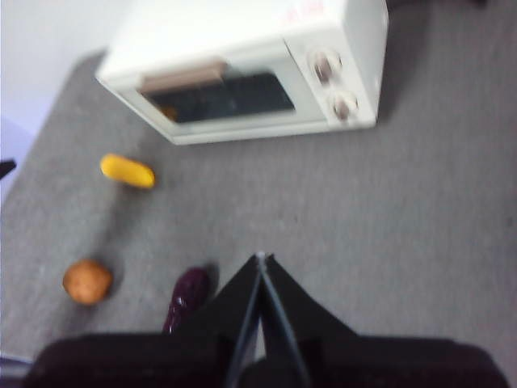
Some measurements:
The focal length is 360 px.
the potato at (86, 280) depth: 56.8 centimetres.
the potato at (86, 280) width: 7.5 centimetres.
